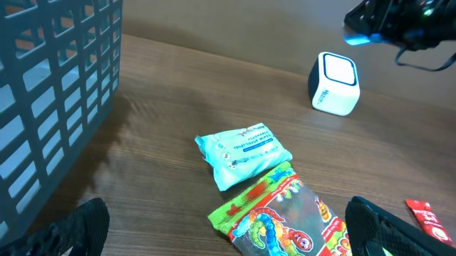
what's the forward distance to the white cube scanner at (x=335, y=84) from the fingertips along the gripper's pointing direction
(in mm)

Roughly 386 mm ahead of the tips.

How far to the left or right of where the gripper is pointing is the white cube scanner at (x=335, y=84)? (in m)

About 0.215 m to the right, I think.

